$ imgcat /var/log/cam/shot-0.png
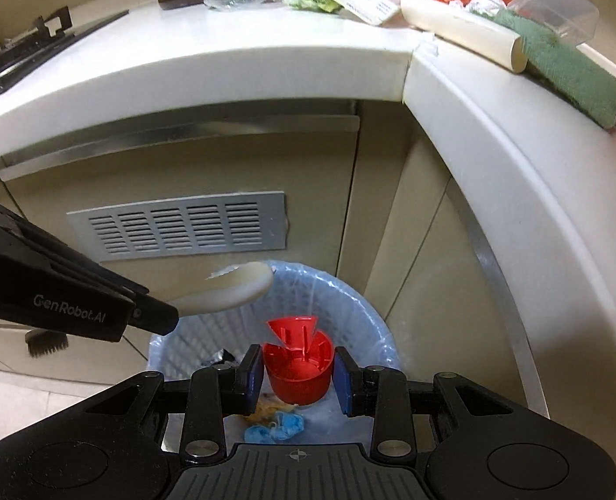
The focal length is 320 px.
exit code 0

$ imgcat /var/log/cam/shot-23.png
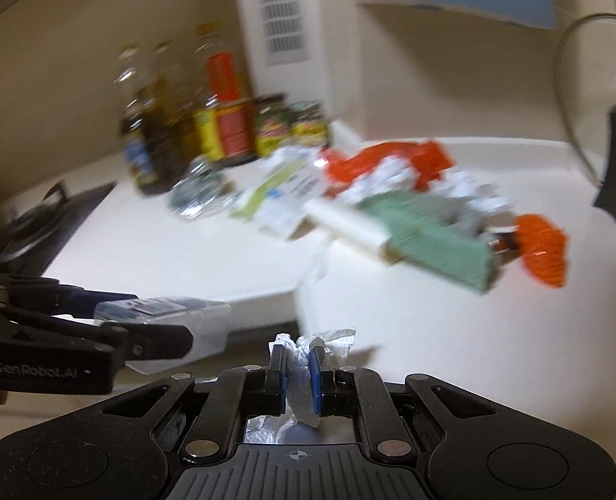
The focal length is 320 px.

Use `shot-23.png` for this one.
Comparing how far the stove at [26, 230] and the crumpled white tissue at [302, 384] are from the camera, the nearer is the crumpled white tissue.
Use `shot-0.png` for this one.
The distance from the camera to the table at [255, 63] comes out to 17.6 cm.
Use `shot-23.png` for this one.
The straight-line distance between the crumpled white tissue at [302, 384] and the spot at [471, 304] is 18.2 cm.
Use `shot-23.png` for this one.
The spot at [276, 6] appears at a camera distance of 50.0 cm.
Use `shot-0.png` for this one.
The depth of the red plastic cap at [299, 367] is 13.9 cm.
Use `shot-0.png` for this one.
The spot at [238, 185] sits 27.9 cm from the camera.
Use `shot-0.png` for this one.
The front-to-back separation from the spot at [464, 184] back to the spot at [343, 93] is 5.9 cm.
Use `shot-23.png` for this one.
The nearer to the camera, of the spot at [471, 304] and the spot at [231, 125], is the spot at [471, 304].
